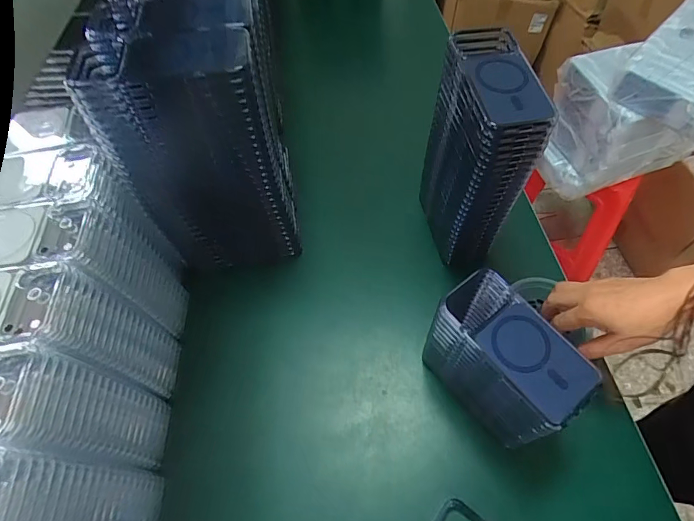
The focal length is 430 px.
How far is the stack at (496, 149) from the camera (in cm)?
54.2
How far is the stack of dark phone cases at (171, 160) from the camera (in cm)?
53.9
